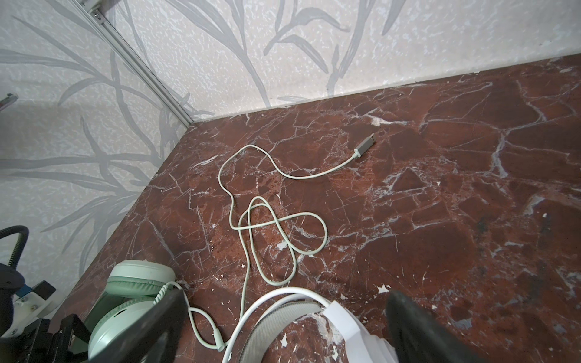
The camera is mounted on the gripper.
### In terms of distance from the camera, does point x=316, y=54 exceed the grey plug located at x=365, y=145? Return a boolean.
true

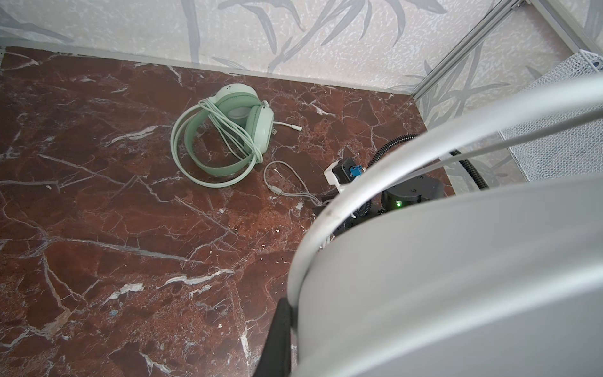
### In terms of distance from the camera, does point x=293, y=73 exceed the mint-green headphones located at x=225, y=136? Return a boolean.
true

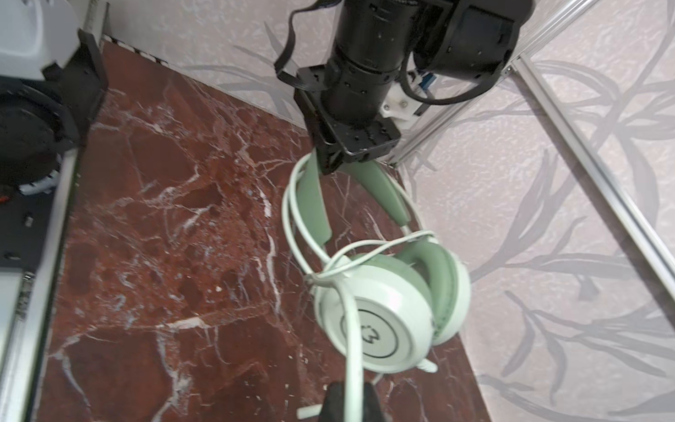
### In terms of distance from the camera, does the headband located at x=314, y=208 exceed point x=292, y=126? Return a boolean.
false

